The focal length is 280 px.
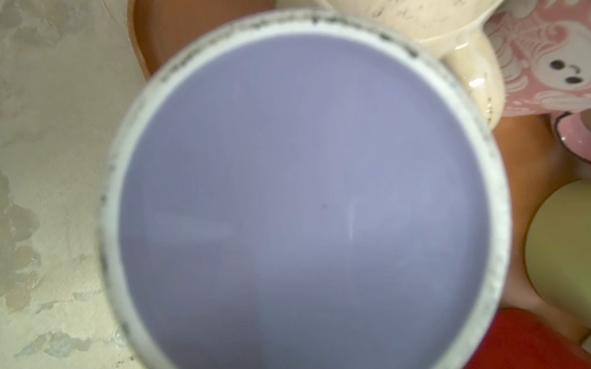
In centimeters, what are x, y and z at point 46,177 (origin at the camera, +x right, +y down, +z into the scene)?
(-14.1, -0.4, 16.4)

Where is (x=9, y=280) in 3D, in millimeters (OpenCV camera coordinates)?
(-165, 52, 170)

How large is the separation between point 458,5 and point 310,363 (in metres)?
0.102

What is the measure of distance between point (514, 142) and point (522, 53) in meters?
0.077

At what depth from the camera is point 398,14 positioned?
0.085 metres

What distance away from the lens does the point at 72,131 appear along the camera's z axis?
0.528 ft

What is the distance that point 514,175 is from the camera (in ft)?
0.574

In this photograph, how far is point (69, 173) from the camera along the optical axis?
16.4cm

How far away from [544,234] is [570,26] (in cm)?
12.4

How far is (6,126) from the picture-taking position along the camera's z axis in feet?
0.521

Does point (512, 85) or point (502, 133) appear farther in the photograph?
point (502, 133)

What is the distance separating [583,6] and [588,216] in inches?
4.58

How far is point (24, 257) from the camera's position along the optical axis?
0.554ft

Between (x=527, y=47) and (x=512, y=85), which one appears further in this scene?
(x=512, y=85)

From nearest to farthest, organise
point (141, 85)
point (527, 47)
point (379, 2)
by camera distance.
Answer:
point (379, 2), point (527, 47), point (141, 85)

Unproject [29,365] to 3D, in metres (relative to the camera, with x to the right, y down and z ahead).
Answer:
(-0.157, 0.100, 0.178)

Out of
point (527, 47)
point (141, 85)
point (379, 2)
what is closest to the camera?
point (379, 2)

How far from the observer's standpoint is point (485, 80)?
102 mm

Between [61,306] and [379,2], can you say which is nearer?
[379,2]

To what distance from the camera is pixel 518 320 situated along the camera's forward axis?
6.93 inches

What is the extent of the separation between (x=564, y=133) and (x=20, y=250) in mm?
322

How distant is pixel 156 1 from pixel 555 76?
19.1 centimetres

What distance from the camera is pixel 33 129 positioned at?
0.524ft
